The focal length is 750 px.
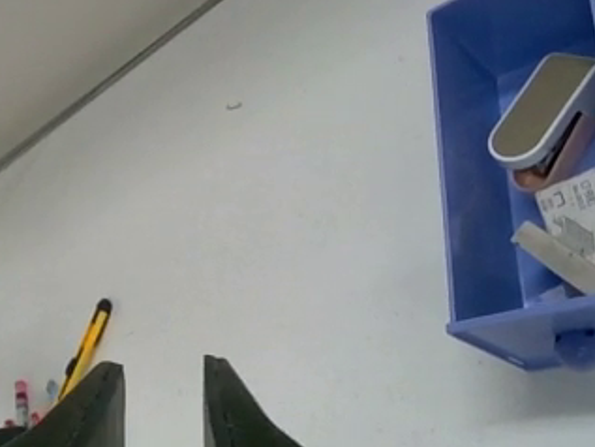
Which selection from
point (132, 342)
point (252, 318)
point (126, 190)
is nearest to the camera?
point (252, 318)

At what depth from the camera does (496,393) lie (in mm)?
364

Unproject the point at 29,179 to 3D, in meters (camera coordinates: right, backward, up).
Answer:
(-0.287, -0.770, 0.048)

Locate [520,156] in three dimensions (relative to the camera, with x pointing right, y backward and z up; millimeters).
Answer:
(98, -350, 29)

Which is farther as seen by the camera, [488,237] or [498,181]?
[498,181]

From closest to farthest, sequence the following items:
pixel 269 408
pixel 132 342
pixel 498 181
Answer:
pixel 498 181
pixel 269 408
pixel 132 342

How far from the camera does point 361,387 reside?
41.2 cm

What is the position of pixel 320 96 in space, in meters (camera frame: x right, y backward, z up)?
(0.014, -0.520, 0.085)

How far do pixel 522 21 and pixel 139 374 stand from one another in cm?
34.0

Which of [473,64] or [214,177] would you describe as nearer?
[473,64]

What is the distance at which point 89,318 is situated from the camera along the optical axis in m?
0.602

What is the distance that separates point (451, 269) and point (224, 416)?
224 millimetres

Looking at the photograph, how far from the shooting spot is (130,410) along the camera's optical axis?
0.527 meters

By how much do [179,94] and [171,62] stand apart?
4.6 cm

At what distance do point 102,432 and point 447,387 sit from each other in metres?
0.286

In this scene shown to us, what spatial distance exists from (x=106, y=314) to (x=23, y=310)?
147 millimetres

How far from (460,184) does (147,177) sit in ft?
1.116

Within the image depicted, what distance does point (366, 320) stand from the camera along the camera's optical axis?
0.426 metres

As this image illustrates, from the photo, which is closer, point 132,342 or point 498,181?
point 498,181

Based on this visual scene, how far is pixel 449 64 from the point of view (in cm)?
37.7

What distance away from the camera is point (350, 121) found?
1.616ft

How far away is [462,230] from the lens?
33.6 centimetres

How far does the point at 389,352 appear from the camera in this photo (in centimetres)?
40.9
